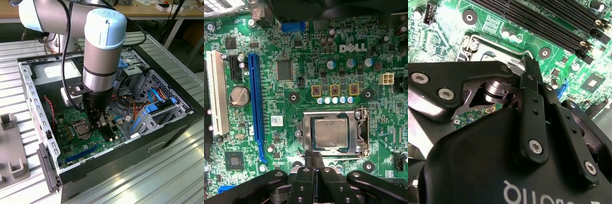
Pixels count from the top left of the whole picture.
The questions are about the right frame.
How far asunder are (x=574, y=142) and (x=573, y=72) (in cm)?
11.7

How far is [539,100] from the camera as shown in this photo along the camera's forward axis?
4.14 inches

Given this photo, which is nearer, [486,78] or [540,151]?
[540,151]

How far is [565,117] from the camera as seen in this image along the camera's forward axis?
10.1cm

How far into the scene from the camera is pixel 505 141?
2.97 inches

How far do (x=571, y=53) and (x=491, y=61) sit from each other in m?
0.09

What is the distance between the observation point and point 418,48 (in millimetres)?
150

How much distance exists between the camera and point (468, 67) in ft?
0.33

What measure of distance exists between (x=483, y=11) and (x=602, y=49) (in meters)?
0.12

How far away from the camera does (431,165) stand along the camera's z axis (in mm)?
57

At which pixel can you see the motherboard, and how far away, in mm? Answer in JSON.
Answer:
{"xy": [447, 21], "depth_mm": 138}

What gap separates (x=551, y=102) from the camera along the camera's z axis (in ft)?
0.39

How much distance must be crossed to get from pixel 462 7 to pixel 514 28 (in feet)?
0.15

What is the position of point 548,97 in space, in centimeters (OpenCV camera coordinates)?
(2.7, -0.3, 12.1)

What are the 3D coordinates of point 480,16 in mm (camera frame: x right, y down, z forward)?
(-24, -70, 138)

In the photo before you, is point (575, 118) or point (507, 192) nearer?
point (507, 192)

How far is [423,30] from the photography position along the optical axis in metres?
0.14

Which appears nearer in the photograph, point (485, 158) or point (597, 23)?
point (485, 158)
